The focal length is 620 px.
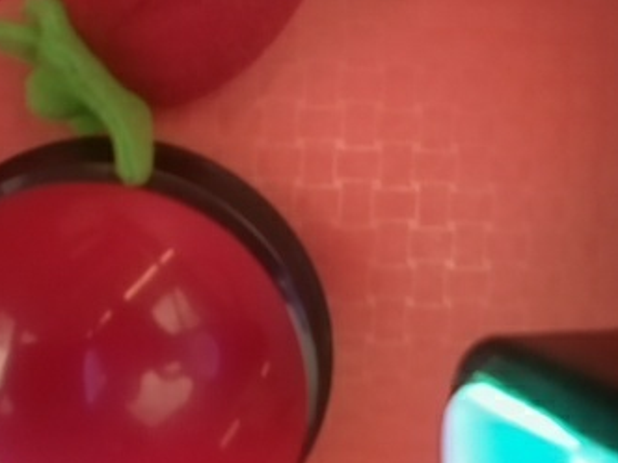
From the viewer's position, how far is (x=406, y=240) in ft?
0.44

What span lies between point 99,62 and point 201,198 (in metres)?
0.03

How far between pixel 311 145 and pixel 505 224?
0.04 meters

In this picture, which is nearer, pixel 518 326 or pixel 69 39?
pixel 69 39

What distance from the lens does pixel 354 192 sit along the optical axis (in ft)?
0.43

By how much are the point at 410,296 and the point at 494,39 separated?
5.7 centimetres

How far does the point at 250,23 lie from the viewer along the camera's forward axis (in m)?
0.09

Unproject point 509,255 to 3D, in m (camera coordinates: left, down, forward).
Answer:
(-0.043, 0.005, 0.137)

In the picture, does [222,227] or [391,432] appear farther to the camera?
[391,432]

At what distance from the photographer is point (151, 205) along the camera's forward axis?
0.301ft

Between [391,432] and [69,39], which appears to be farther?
[391,432]

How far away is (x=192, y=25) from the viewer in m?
0.09

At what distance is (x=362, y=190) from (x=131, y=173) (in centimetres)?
5.4

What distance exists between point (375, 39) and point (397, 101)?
1.4 centimetres

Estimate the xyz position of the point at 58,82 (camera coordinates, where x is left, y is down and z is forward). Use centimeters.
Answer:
(3.9, -2.3, 9.2)

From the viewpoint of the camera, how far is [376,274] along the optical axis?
133 mm

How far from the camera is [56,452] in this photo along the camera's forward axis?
0.288ft

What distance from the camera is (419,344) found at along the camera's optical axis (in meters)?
0.14

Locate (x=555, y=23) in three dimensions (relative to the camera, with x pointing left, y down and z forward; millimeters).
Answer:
(-53, -45, 135)

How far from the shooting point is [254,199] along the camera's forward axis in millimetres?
114
